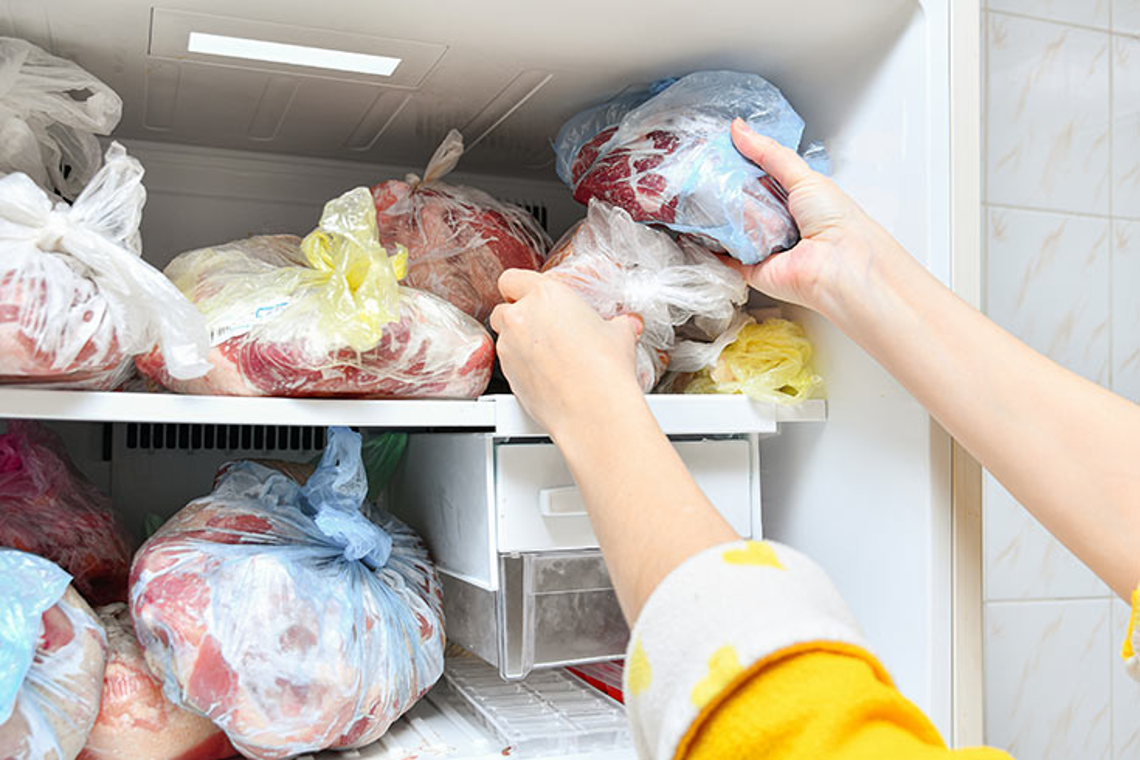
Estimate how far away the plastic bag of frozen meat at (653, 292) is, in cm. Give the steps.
Endpoints: (567, 233), (719, 355)
Real span ≈ 16.1 cm
Span in pixels = √((719 − 567)² + (355 − 233)²) = 195 px
Focal length ≈ 1000 px
Depth = focal length × real span ÷ span in pixels = 1000 × 16.1 ÷ 195 = 82.6 cm
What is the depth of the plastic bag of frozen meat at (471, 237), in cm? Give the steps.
Endpoints: (371, 188), (487, 319)
Real span ≈ 15.6 cm
Span in pixels = √((487 − 371)² + (319 − 188)²) = 175 px
Depth = focal length × real span ÷ span in pixels = 1000 × 15.6 ÷ 175 = 89.1 cm
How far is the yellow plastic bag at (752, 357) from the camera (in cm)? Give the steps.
Endpoints: (693, 375), (820, 390)
Real span ≈ 11.0 cm
Span in pixels = √((820 − 693)² + (390 − 375)²) = 128 px
Depth = focal length × real span ÷ span in pixels = 1000 × 11.0 ÷ 128 = 85.9 cm
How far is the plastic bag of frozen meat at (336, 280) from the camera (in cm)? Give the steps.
Endpoints: (138, 358), (494, 365)
Real span ≈ 25.5 cm
Span in pixels = √((494 − 138)² + (365 − 358)²) = 356 px
Depth = focal length × real span ÷ span in pixels = 1000 × 25.5 ÷ 356 = 71.6 cm
